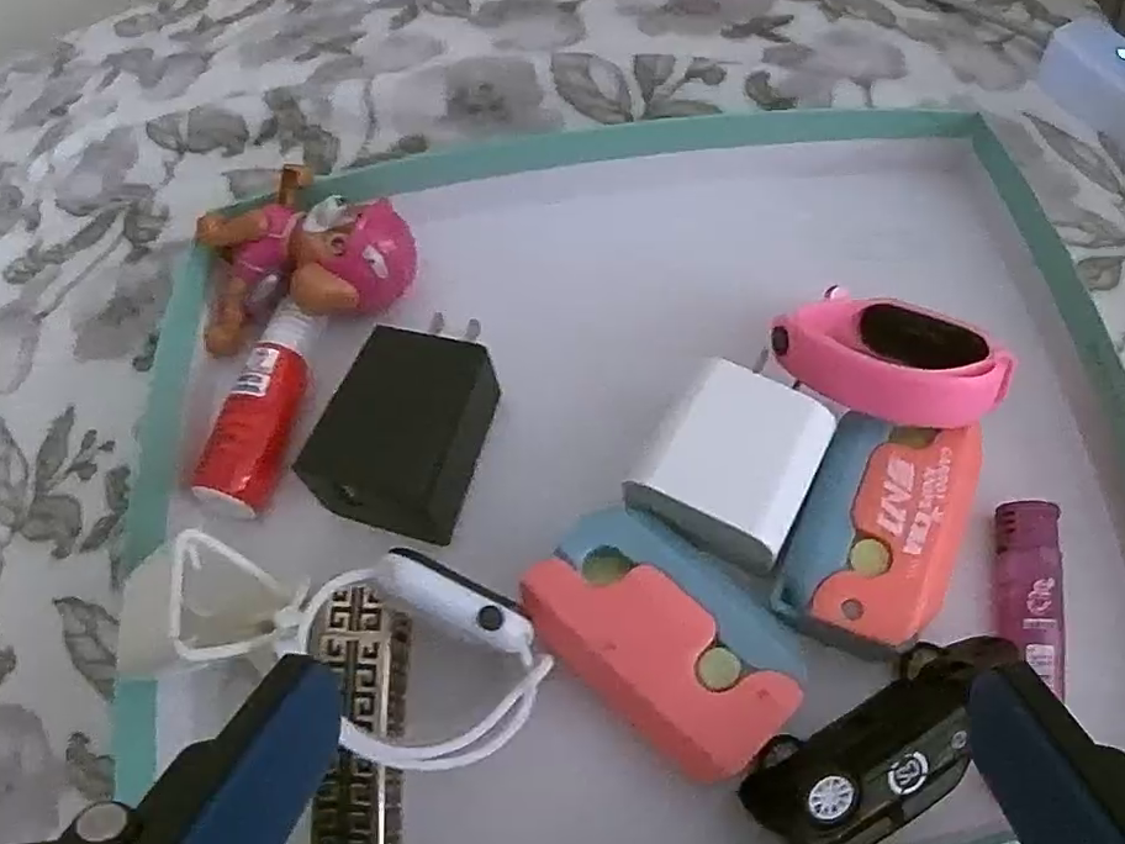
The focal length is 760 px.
In this image, the depth of the teal-rimmed white tray is roughly 10 inches.
Relative to the camera, the black toy car sits at a depth of 6 inches.
Seen from the camera, the white charger @ 734,462 lies at a depth of 7 inches.
The real-world distance between the purple lighter @ 1033,601 and the black charger @ 403,434 is approximately 7 inches.
The purple lighter lies at roughly 7 inches from the camera.
